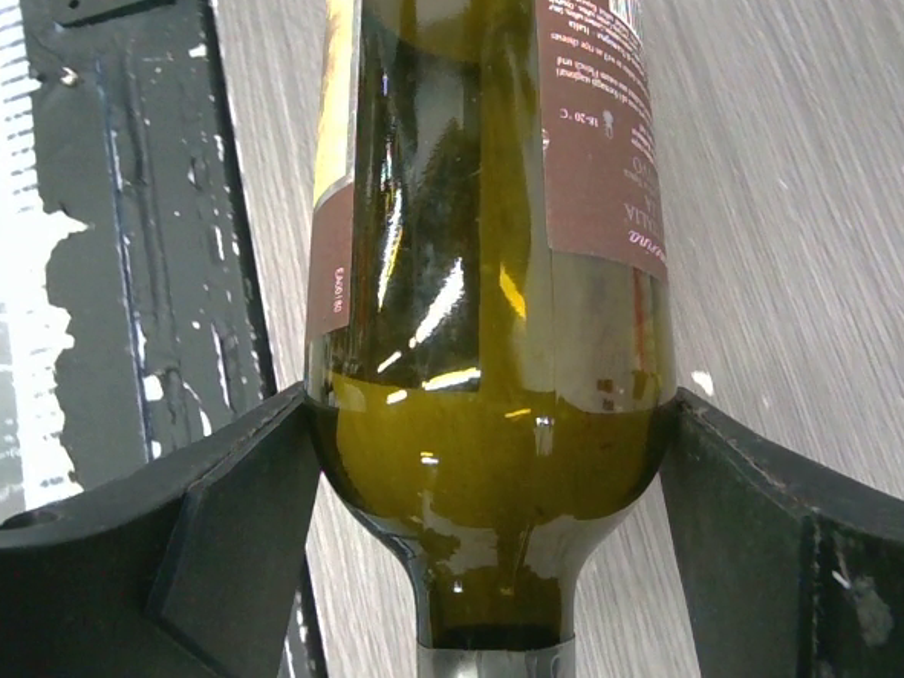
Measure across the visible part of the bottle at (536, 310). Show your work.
Real size: about 6.7 cm
Endpoints: (308, 310), (669, 310)
Size in the image = 669 - 308 = 361 px
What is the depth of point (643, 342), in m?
0.117
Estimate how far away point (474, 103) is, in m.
0.114
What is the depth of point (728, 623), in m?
0.101
